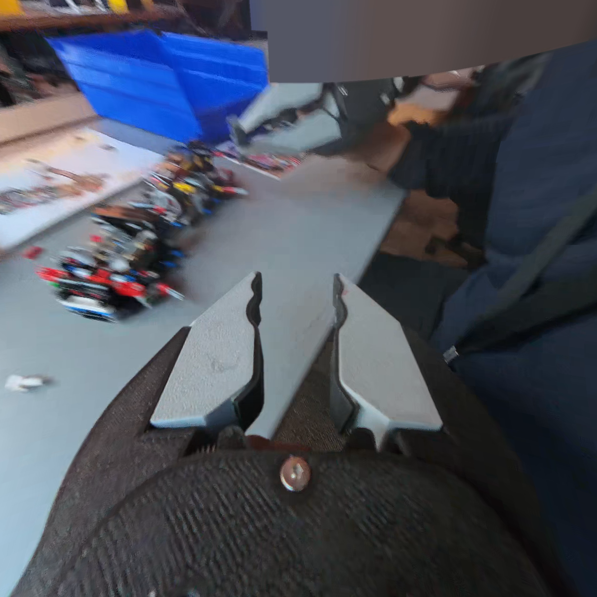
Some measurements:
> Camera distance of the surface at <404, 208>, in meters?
1.557
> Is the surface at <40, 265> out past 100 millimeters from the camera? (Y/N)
Y
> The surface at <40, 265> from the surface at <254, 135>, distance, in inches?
9.6
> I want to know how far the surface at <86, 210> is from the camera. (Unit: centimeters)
29.8
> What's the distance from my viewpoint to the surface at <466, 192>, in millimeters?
352
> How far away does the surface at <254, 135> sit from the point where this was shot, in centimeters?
25.2
